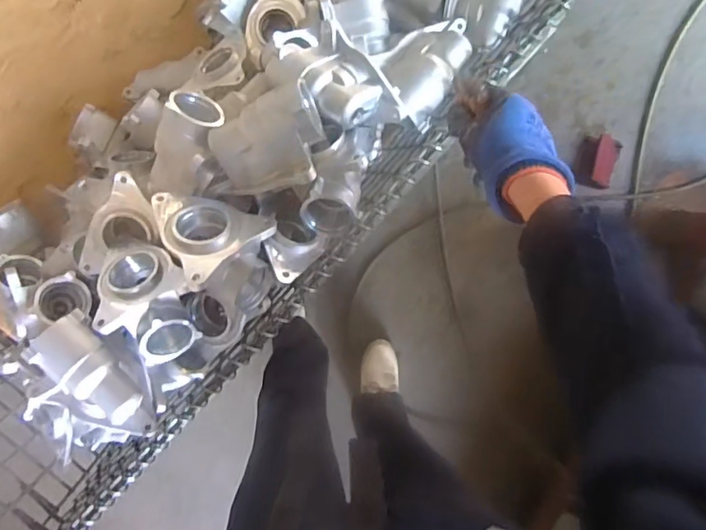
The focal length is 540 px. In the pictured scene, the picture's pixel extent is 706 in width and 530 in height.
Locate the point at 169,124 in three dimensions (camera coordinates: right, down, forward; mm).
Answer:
(-239, -183, 701)

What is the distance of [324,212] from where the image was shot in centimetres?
73.9

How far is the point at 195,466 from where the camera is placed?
1327 millimetres

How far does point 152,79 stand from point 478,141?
27.06 inches

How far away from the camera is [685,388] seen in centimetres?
29.2

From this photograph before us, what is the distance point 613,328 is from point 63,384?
2.072 ft

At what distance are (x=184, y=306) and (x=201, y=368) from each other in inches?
4.37

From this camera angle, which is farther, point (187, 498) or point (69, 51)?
point (187, 498)

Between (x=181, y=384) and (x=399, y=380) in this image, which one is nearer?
(x=181, y=384)

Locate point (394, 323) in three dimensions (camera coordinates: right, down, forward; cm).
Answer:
(10.2, 14.6, 133.5)

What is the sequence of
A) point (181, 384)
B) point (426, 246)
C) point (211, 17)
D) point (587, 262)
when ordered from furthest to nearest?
point (426, 246)
point (211, 17)
point (181, 384)
point (587, 262)

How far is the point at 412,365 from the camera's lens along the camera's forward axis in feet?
4.35

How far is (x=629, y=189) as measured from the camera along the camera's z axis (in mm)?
1352

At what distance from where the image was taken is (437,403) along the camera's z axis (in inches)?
51.51

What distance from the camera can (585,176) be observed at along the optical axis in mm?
1317

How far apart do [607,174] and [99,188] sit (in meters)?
1.10

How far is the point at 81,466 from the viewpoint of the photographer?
91.1cm

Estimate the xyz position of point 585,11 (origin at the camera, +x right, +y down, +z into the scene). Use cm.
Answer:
(55.4, -60.4, 128.1)

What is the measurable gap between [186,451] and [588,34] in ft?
4.61

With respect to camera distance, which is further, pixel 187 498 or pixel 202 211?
pixel 187 498

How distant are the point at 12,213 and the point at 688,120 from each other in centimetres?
147.9

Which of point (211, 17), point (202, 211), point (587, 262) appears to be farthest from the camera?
point (211, 17)

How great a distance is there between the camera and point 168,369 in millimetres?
777
